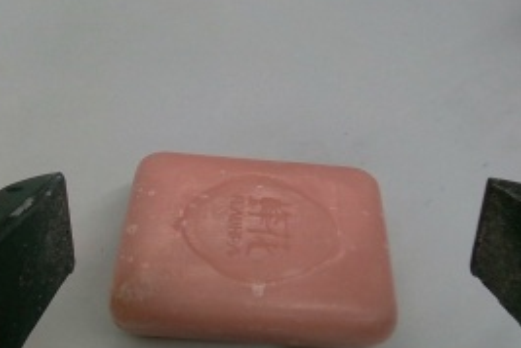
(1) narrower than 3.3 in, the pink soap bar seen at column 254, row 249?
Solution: yes
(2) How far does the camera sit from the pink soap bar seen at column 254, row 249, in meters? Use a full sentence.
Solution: From the lens, the pink soap bar seen at column 254, row 249 is about 0.114 m away.
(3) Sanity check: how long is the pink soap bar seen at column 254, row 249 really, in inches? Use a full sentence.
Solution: Physically, the pink soap bar seen at column 254, row 249 is about 2.9 in in length.
